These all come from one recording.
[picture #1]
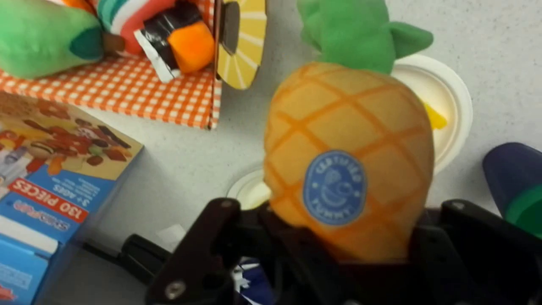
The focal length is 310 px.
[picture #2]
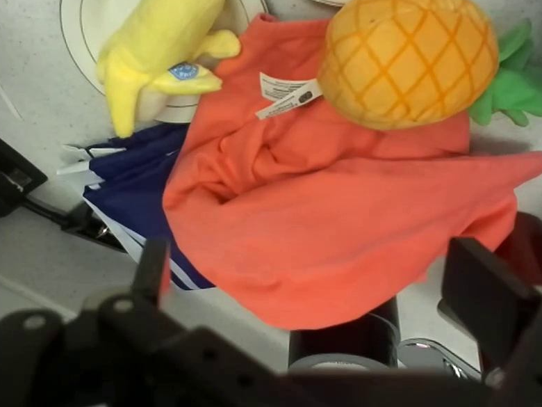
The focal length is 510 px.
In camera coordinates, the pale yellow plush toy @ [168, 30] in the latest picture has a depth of 0.320 metres.
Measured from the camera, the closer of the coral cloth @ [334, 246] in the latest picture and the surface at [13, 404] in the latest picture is the surface at [13, 404] in the latest picture.
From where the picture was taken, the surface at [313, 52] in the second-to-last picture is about 0.316 metres away.
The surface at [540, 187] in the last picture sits 0.467 metres from the camera.
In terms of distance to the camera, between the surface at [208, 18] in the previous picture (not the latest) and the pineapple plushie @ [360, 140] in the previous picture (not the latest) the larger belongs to the surface at [208, 18] in the previous picture (not the latest).
